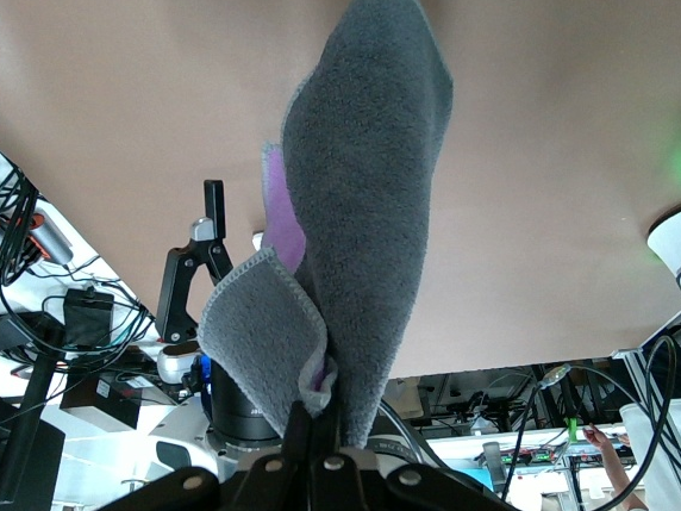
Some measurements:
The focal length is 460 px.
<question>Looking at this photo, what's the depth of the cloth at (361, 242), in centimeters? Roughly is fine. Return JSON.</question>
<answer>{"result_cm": 17}</answer>
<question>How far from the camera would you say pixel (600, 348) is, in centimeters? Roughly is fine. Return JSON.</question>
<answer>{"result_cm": 127}</answer>
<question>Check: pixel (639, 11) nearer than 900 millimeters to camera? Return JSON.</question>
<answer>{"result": true}</answer>
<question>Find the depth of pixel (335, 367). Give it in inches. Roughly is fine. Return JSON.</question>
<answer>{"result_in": 6}</answer>
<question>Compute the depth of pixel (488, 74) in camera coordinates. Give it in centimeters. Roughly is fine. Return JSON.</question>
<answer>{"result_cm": 52}</answer>
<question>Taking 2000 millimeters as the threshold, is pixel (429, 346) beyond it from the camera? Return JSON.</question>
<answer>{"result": false}</answer>
